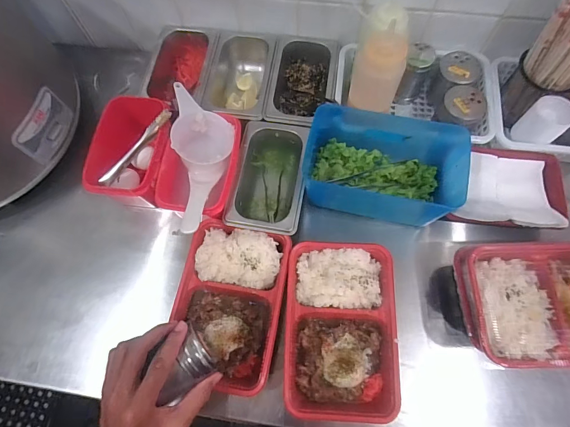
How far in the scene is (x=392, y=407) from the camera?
427 millimetres

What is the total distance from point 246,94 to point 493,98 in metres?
0.404

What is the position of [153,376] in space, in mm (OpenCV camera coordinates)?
(-128, 158, 343)

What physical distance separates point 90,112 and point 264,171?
1.137ft

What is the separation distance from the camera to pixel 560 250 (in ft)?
1.443

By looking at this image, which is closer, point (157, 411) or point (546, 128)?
point (157, 411)

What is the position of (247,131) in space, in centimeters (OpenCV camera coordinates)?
(-5.7, -12.7, 54.5)

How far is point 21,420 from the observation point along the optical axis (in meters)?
1.171

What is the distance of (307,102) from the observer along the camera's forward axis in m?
0.622

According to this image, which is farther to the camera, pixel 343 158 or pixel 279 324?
pixel 343 158

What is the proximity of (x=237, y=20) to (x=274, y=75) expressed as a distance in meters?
0.127

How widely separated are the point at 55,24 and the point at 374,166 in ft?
2.141

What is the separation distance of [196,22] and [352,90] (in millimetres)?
310

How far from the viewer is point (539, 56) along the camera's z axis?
0.490 m

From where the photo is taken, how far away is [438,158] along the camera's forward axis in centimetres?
56.1

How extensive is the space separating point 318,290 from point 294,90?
0.362 metres

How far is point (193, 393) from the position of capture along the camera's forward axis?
14.60 inches

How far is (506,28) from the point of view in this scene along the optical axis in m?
0.570

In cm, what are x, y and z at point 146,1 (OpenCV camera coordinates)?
(-23.6, -36.0, 59.8)

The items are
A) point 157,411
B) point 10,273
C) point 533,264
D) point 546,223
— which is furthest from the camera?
point 10,273

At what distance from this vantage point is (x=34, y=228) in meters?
0.565

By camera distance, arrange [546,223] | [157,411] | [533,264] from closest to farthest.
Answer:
[157,411] → [533,264] → [546,223]

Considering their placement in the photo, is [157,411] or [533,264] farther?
[533,264]
